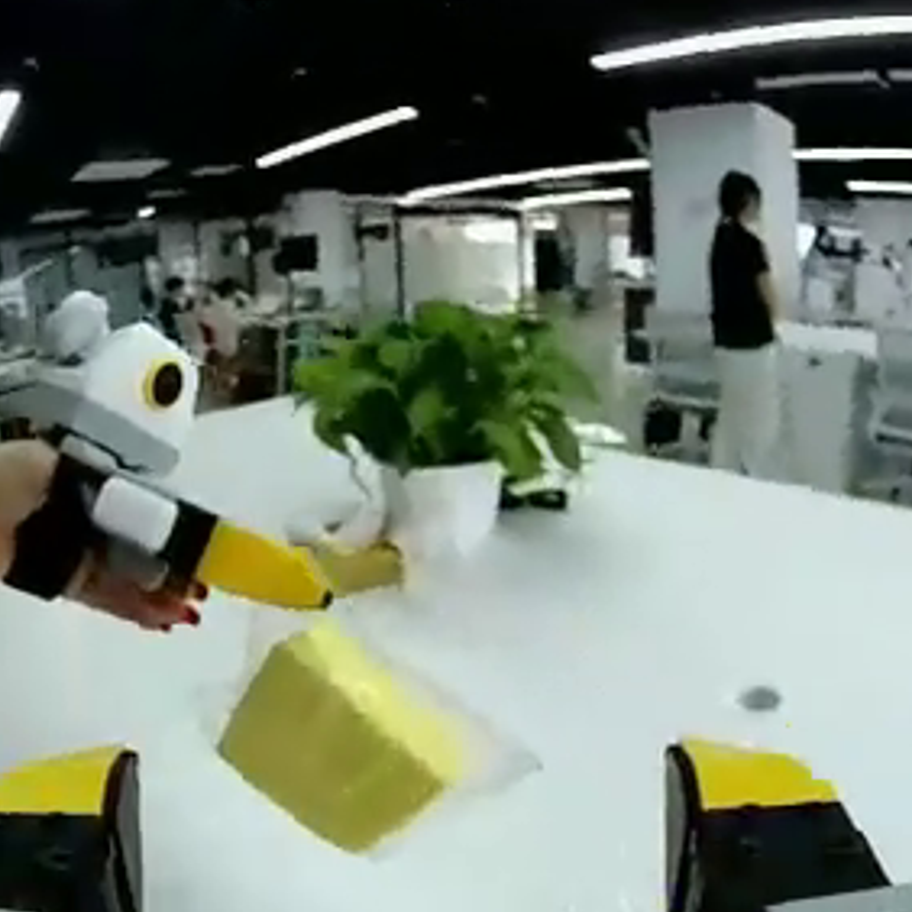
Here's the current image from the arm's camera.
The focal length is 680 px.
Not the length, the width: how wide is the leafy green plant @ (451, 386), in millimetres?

Approx. 191 mm

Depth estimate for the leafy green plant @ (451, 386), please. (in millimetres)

Approx. 762 mm

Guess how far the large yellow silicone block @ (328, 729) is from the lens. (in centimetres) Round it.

Approx. 23 cm

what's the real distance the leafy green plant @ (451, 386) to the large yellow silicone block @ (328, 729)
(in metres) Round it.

Approx. 0.56 m

